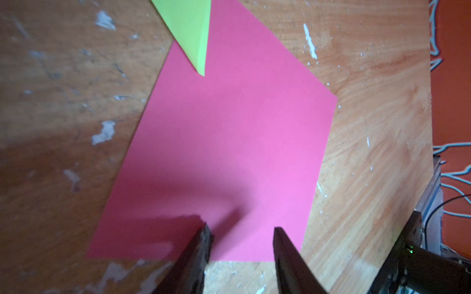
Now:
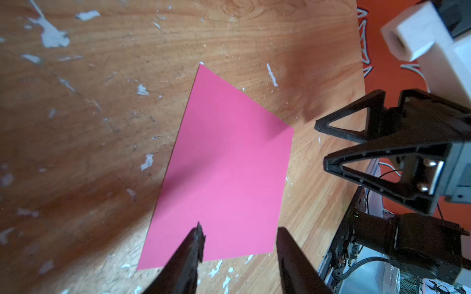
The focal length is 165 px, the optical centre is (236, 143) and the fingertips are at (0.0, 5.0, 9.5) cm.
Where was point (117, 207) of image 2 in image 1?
[43, 196]
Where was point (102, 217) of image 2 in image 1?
[14, 209]
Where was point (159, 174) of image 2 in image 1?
[121, 153]
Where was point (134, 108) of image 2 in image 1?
[89, 45]
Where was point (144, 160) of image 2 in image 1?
[98, 129]
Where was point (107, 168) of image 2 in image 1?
[32, 132]
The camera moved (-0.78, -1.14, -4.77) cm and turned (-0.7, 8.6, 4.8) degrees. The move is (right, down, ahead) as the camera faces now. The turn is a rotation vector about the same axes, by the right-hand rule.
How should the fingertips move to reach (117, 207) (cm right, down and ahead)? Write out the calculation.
Same point in image 1: (43, 196)
Lens distortion: small
With the camera's turn undone = (43, 196) rotated by (0.7, -8.6, -4.8) degrees = (-21, 226)
Shift in x = -21 - 117 = -138 px
Pixels from centre = -21 - 236 = -257 px
Depth = (focal length * move right - pixels from centre * move ahead) / shift = (165 * (-0.78) - (-257) * (-4.77)) / (-138) = (-128.7 - 1225.89) / (-138) = -1354.59 / (-138) = 9.8 cm
Right of the camera ≈ -7.1 cm
Down from the camera ≈ 3.6 cm
Offset = (right, down, depth) - fingertips = (-7.1, 3.6, 9.8) - (0.0, 5.0, 9.5) = (-7.1, -1.4, 0.3) cm
If I closed now, would that point be between the fingertips? no
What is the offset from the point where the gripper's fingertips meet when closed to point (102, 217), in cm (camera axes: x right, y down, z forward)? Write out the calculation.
Same point in image 1: (14, 209)
Lens distortion: small
With the camera's turn undone = (14, 209) rotated by (0.7, -8.6, -4.8) degrees = (-63, 248)
Shift in x = -63 - 102 = -165 px
Pixels from centre = -63 - 236 = -299 px
Depth = (focal length * move right - pixels from centre * move ahead) / shift = (165 * (-0.78) - (-299) * (-4.77)) / (-165) = (-128.7 - 1426.23) / (-165) = -1554.93 / (-165) = 9.4 cm
Right of the camera ≈ -7.7 cm
Down from the camera ≈ 4.0 cm
Offset = (right, down, depth) - fingertips = (-7.7, 4.0, 9.4) - (0.0, 5.0, 9.5) = (-7.7, -1.0, -0.1) cm
If I closed now, would that point be between the fingertips? no
